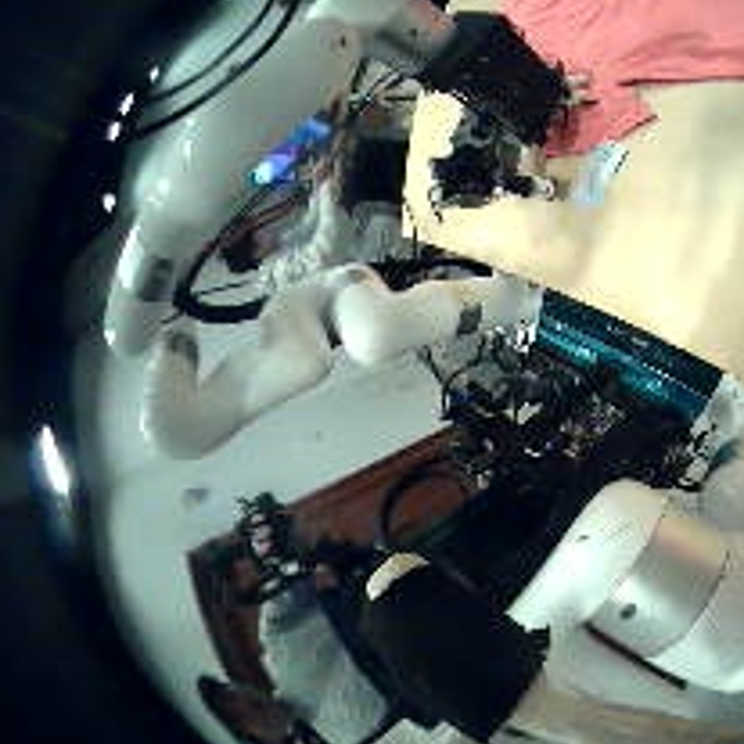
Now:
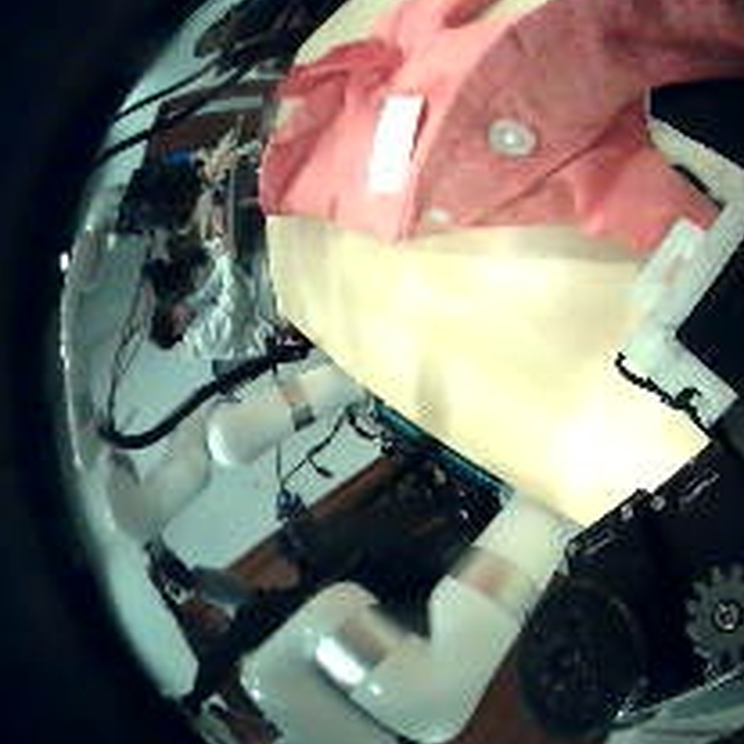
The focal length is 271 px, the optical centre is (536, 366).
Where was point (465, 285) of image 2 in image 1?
out of view
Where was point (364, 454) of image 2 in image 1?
[438, 416]
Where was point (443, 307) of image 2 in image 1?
[721, 193]
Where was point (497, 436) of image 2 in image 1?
out of view
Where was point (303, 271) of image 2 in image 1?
hidden
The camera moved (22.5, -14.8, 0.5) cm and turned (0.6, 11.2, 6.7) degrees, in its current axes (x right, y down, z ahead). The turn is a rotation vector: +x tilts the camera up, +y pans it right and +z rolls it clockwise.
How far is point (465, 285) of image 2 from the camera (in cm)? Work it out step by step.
In image 1: out of view, so can't triangulate
Depth ~ 23.8 cm
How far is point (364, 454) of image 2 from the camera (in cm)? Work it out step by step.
In image 1: (438, 416)
Lens distortion: too large to triangulate
Depth ~ 166.0 cm
